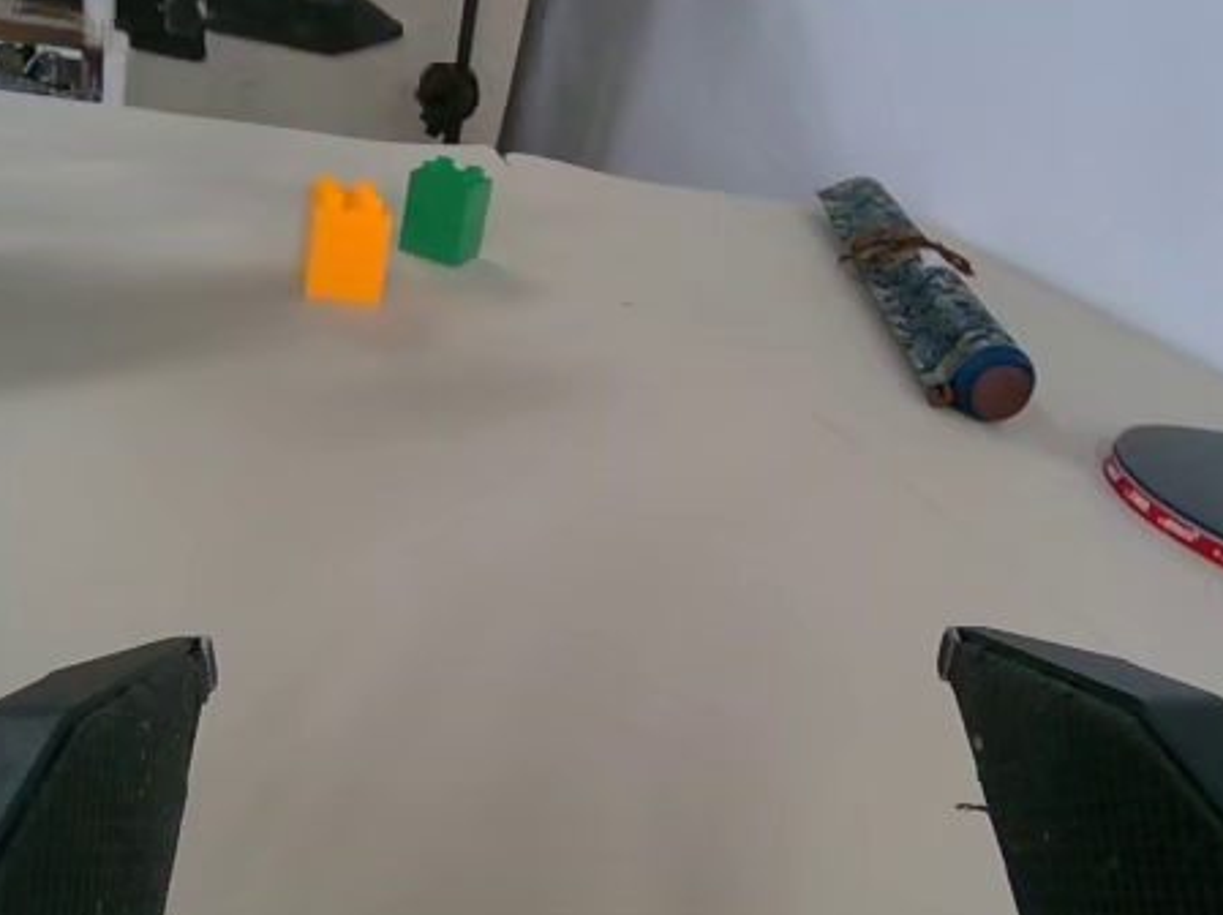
Range to the green cube? Use millimeters. Number only.
493
How about the green cube, does it exceed 84 millimeters across? True or false?
False
